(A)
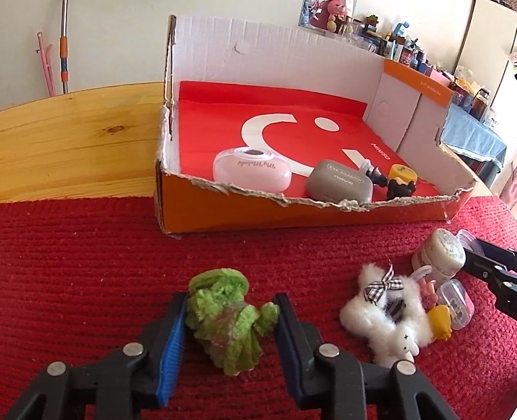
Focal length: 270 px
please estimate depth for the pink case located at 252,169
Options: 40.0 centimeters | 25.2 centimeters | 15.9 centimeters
15.9 centimeters

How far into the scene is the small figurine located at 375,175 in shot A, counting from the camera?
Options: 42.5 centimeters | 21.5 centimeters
21.5 centimeters

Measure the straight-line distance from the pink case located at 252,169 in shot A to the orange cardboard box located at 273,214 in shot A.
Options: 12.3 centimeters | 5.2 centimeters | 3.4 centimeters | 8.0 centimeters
3.4 centimeters

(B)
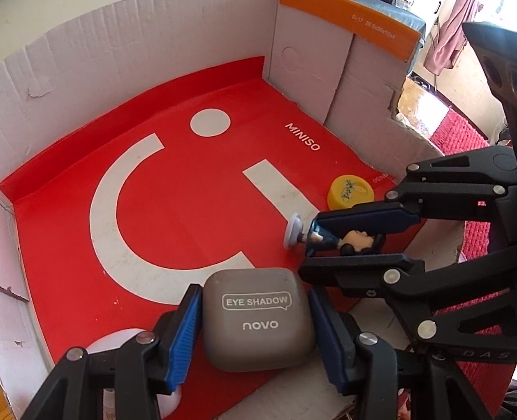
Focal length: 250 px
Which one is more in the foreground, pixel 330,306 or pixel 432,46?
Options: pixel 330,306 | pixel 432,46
pixel 330,306

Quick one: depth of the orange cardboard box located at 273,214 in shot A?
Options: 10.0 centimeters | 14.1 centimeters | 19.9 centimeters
14.1 centimeters

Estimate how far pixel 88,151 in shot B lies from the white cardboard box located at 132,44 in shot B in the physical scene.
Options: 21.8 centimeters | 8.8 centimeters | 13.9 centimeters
8.8 centimeters

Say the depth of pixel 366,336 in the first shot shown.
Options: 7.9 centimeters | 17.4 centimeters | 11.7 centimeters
11.7 centimeters

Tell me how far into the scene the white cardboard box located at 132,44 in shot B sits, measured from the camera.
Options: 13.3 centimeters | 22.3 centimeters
13.3 centimeters

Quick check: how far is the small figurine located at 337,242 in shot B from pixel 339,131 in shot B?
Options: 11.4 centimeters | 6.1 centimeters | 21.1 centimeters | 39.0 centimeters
11.4 centimeters

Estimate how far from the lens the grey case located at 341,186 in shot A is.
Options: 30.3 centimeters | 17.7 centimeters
17.7 centimeters

